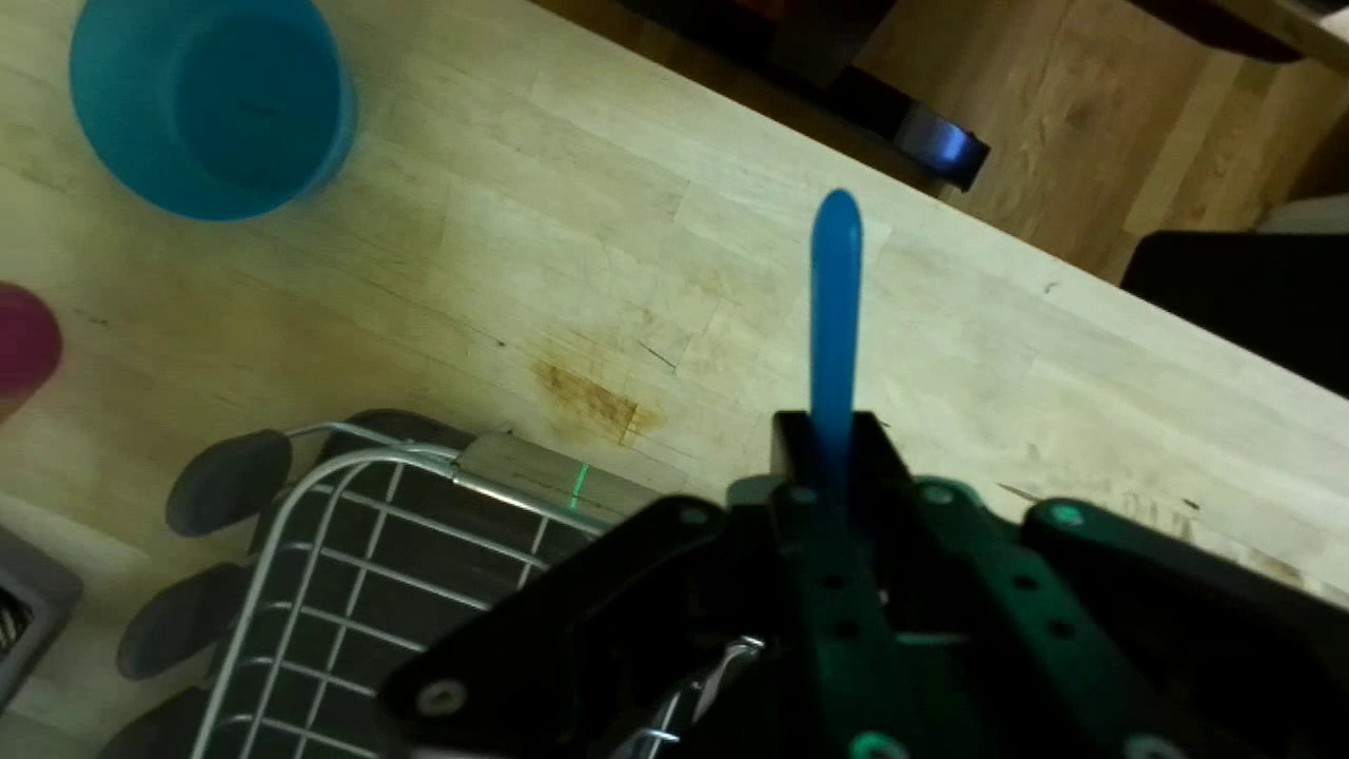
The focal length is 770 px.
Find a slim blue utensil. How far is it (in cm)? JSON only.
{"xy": [836, 235], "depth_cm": 13.8}
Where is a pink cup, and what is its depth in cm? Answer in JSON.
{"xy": [30, 333], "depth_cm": 38.2}
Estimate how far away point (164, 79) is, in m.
0.38
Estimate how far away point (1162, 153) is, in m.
1.23
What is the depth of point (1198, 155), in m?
1.23
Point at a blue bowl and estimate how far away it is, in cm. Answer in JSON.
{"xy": [213, 96], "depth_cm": 38.4}
